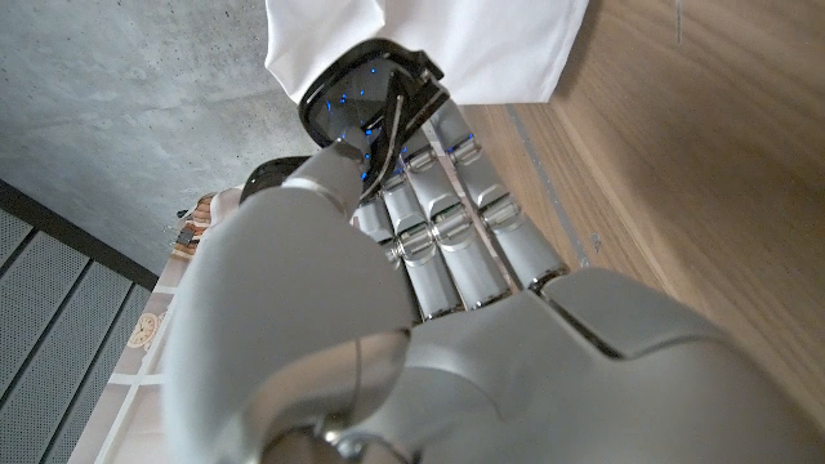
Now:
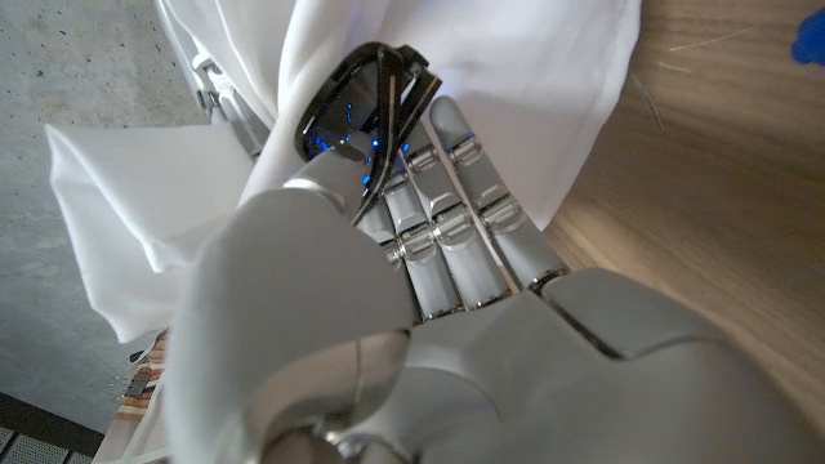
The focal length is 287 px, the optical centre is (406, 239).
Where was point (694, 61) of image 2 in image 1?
out of view
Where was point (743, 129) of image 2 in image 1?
[740, 45]
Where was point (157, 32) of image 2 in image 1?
out of view
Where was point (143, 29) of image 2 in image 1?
out of view
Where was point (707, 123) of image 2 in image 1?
[715, 36]
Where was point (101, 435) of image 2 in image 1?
[156, 276]
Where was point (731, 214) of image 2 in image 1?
[706, 130]
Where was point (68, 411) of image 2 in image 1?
[130, 252]
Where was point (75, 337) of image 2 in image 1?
[130, 189]
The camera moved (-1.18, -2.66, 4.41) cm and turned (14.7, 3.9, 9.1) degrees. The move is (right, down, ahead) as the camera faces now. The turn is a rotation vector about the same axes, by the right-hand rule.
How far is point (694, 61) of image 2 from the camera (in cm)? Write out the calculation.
In image 1: out of view, so can't triangulate
Depth ≈ 14.5 cm
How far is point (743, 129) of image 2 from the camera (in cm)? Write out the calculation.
In image 1: (740, 45)
Lens distortion: small, but non-square pixels can throw off triangulation
Depth ≈ 13.3 cm
